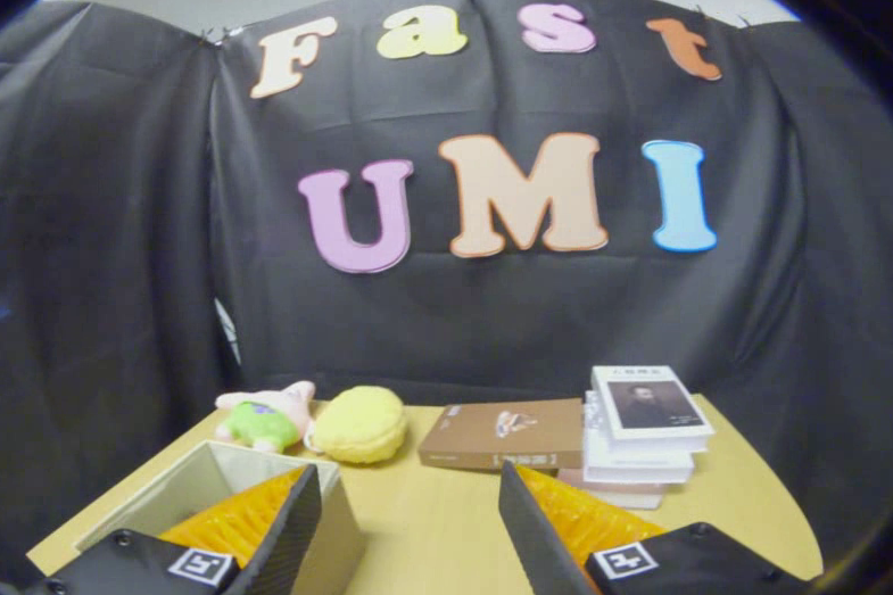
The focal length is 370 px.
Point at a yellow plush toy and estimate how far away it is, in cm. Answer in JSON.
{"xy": [358, 429], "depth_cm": 58.2}
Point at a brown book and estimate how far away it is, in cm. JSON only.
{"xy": [485, 435], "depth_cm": 58.4}
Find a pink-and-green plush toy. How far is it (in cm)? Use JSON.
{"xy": [267, 420], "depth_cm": 60.7}
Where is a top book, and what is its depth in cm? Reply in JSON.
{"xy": [652, 412], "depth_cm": 48.5}
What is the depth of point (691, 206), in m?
0.674
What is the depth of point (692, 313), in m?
0.730
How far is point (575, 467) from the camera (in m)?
0.485
